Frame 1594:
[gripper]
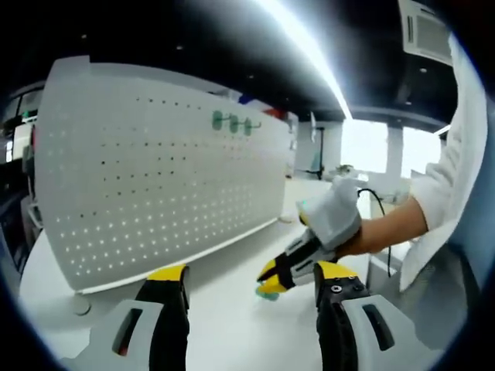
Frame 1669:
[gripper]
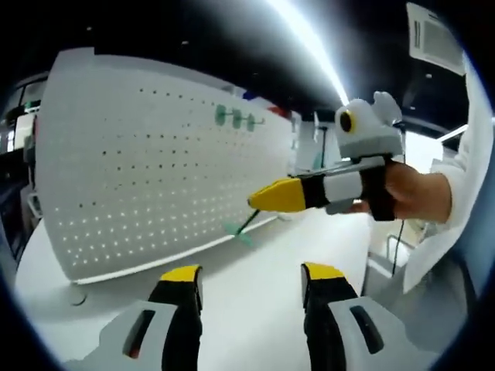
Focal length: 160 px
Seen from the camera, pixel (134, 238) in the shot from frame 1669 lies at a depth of 23.6 centimetres.
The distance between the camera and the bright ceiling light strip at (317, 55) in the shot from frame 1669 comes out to 175.2 centimetres.
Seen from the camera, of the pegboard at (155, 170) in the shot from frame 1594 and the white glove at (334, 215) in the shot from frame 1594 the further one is the pegboard.
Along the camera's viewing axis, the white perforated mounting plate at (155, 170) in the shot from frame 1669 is 24.8 centimetres out.
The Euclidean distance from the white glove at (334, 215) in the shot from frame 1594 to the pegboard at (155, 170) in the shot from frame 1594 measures 27.8 centimetres.
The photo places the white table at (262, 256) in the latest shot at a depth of 37.6 centimetres.
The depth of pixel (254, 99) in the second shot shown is 371.2 centimetres.
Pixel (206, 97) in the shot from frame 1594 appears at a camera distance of 29.7 centimetres.
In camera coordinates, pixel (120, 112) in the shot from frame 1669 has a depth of 17.3 centimetres.
